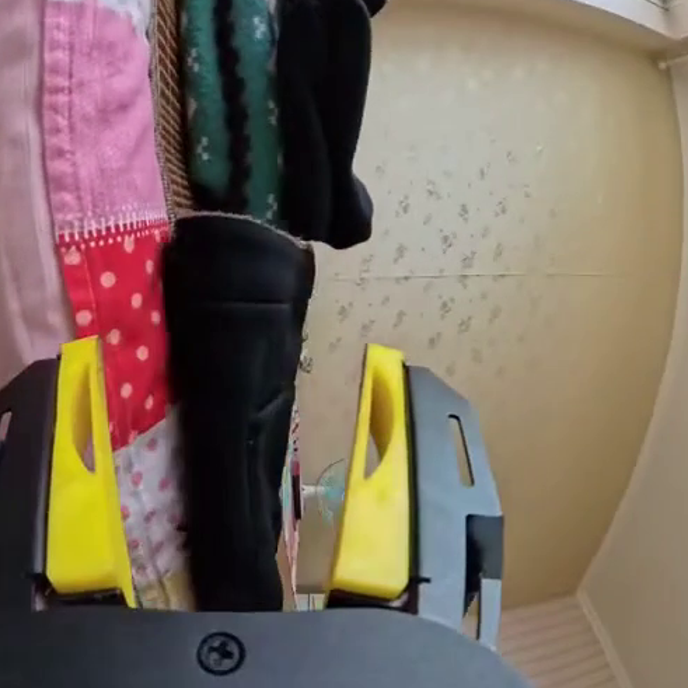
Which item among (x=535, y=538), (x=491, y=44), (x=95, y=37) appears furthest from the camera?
(x=535, y=538)

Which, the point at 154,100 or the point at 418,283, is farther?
the point at 418,283

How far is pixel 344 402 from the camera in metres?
2.031

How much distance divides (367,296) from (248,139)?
1603 mm

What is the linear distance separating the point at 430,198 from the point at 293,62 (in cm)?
164.5

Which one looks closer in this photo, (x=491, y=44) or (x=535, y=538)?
(x=491, y=44)

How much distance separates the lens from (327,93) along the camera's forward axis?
0.953 feet

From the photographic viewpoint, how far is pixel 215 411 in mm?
219

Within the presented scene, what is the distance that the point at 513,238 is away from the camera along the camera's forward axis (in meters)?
1.891

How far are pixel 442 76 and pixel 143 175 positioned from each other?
1.956 metres

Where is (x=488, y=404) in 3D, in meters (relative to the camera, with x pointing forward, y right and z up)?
(2.126, 0.793, -0.317)

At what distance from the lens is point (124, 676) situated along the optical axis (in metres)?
0.036

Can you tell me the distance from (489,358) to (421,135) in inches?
44.51

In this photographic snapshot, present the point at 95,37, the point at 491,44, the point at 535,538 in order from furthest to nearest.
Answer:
1. the point at 535,538
2. the point at 491,44
3. the point at 95,37

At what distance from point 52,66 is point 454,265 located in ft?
6.277

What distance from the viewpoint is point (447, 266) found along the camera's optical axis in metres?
1.889

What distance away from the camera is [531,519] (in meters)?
2.455

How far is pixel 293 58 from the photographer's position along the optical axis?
0.268 meters

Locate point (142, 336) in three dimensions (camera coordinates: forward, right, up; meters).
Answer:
(0.184, -0.102, 0.004)

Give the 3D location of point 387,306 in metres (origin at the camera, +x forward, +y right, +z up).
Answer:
(1.909, 0.210, 0.177)

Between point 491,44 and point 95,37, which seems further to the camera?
point 491,44

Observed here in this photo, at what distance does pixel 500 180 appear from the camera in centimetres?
180.6

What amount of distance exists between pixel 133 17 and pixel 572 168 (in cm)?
226.1
